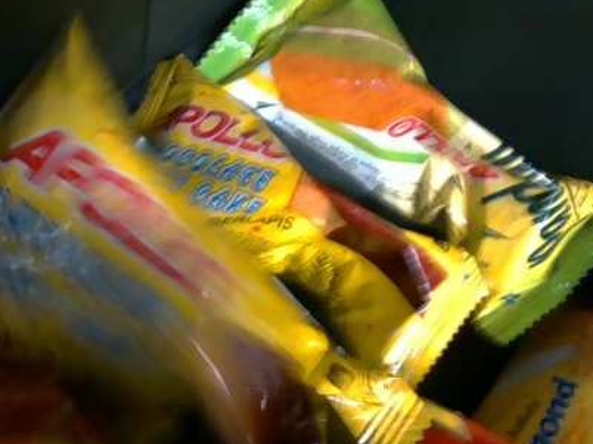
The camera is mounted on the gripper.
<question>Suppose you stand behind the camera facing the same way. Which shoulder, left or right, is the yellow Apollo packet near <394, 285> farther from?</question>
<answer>left</answer>
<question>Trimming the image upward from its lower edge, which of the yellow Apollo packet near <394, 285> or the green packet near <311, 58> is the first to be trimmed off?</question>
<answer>the yellow Apollo packet</answer>
